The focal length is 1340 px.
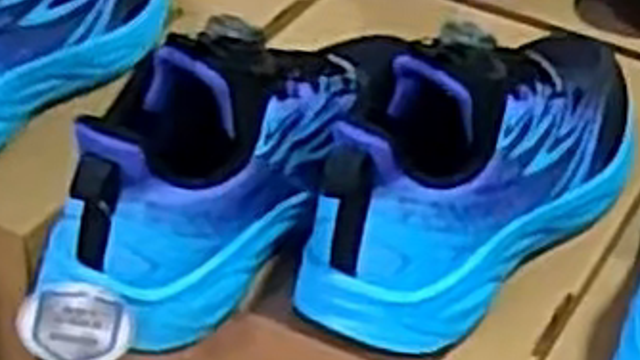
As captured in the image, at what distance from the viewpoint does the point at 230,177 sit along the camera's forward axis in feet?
1.97

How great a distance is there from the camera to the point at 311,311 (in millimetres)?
619

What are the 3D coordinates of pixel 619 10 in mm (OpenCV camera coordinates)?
(194, -110, 858)

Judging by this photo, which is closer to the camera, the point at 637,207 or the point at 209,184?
the point at 209,184

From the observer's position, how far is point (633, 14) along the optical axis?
2.798ft

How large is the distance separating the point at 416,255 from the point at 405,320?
0.03m

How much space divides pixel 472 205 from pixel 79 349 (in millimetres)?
184

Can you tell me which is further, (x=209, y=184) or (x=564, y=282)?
(x=564, y=282)

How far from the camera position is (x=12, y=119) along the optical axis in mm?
746

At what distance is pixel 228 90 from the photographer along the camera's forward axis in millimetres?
603

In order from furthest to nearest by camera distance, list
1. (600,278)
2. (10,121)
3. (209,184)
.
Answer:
(10,121)
(600,278)
(209,184)

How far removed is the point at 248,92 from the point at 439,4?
0.29 meters

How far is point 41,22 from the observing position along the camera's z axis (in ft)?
2.44

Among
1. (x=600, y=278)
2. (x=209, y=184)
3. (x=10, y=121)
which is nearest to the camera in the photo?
(x=209, y=184)

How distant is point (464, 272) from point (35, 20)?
281mm

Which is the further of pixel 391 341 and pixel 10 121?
pixel 10 121

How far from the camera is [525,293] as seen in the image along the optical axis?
668 millimetres

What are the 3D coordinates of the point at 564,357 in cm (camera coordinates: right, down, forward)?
(11.5, 8.3, 62.3)

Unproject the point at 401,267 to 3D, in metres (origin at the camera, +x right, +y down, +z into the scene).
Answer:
(0.036, 0.039, 0.596)

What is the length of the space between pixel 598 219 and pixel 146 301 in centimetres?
24.9

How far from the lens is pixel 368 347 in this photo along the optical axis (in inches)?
24.23

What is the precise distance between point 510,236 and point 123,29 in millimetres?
283

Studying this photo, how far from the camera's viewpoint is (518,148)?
0.62 m
